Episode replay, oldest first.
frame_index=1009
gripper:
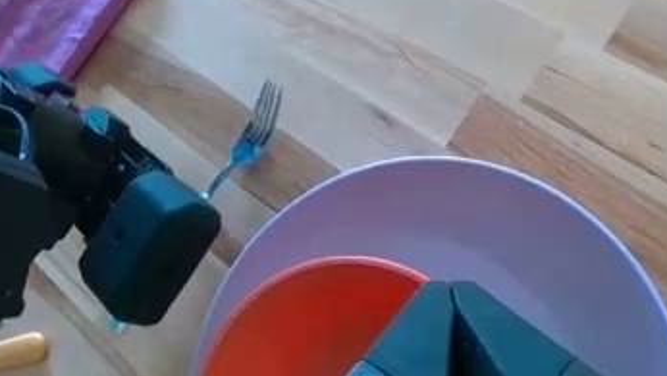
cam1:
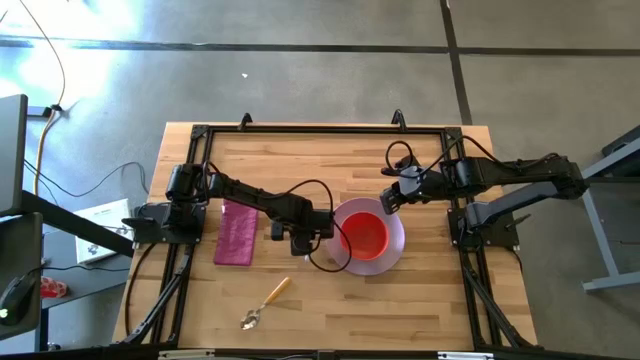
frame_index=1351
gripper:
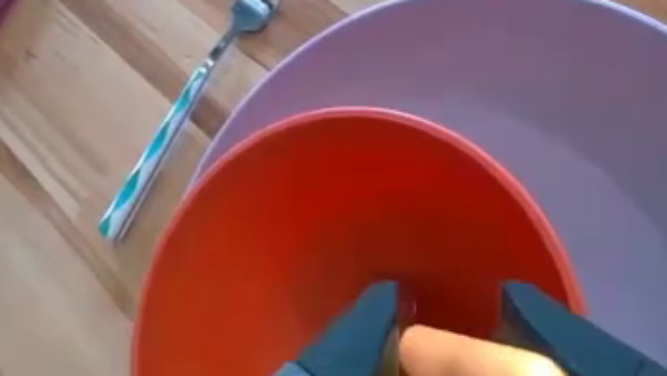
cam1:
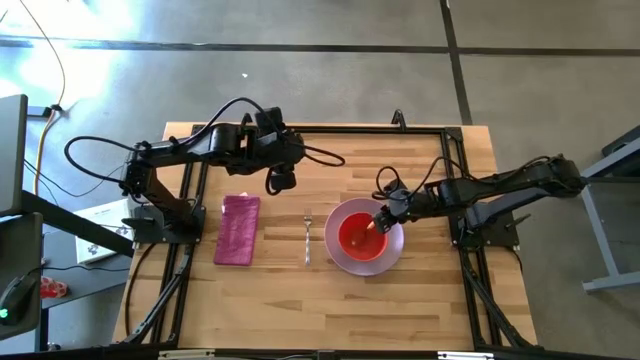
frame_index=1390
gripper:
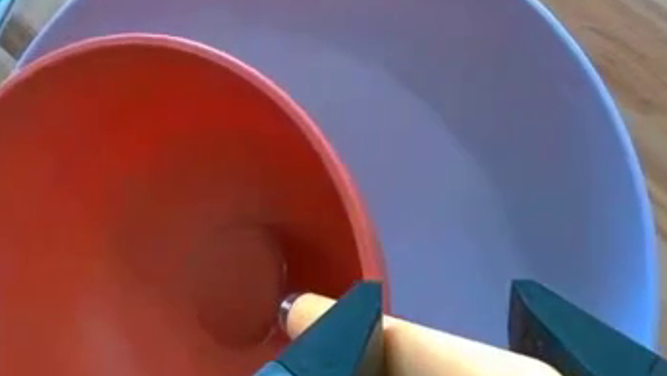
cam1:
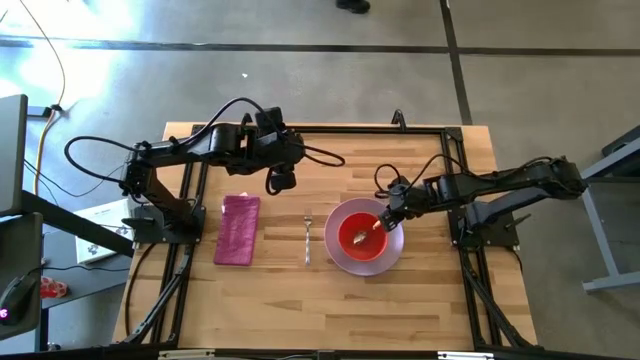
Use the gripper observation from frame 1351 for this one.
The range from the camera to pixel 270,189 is 8.5 inches.
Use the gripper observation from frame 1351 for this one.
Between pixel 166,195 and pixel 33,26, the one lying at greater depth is pixel 33,26.
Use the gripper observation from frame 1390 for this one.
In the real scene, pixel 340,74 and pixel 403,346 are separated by 6.4 inches, point to point.
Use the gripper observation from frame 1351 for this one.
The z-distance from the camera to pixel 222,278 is 8.8 inches.
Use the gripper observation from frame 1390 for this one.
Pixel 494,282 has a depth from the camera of 8.5 inches.
